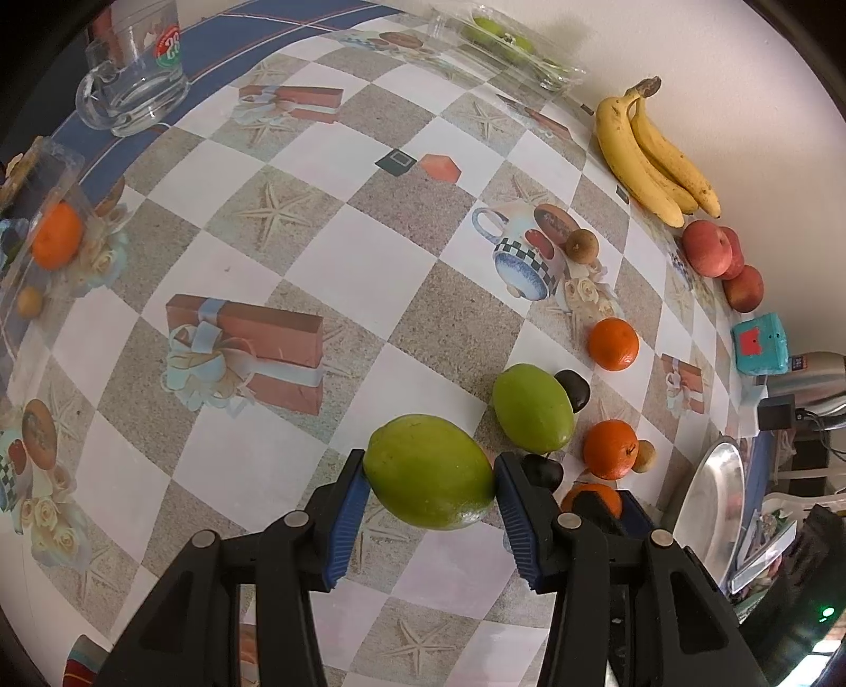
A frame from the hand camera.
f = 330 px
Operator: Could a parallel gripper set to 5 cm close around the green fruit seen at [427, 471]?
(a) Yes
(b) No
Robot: a
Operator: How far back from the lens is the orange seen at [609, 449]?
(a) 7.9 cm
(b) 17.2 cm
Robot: b
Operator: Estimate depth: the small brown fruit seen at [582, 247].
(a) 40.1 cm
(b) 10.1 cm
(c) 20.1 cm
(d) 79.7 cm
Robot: c
